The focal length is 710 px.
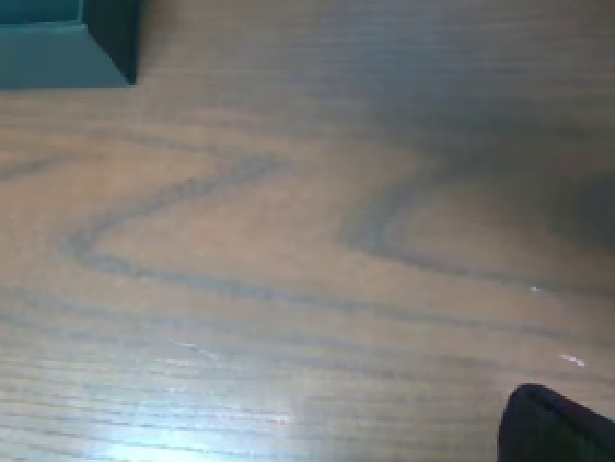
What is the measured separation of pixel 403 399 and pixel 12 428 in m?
0.185

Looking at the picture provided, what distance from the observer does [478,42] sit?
358mm

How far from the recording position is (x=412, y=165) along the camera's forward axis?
0.349 metres

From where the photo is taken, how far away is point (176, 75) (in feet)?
1.172

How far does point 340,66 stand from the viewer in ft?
1.169

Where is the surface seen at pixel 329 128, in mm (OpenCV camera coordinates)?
(9, -50, 352)

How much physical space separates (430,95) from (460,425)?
0.149 metres

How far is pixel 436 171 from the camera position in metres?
0.348

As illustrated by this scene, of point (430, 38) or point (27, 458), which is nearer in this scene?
point (27, 458)

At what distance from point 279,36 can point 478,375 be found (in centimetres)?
18.3

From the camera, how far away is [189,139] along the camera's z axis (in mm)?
352

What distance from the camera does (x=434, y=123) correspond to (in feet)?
1.154

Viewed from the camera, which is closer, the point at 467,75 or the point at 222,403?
the point at 222,403

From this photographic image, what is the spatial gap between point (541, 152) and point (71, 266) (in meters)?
0.227

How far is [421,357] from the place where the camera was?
33.6 cm

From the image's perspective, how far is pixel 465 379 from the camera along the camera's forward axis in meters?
0.335

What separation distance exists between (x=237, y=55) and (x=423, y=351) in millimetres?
166

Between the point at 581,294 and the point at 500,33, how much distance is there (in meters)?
0.124

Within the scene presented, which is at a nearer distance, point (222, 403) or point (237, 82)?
point (222, 403)

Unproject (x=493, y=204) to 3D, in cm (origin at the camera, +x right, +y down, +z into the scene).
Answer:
(8.1, -1.3, 34.6)

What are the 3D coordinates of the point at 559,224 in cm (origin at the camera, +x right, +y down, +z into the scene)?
(10.7, -0.4, 34.4)
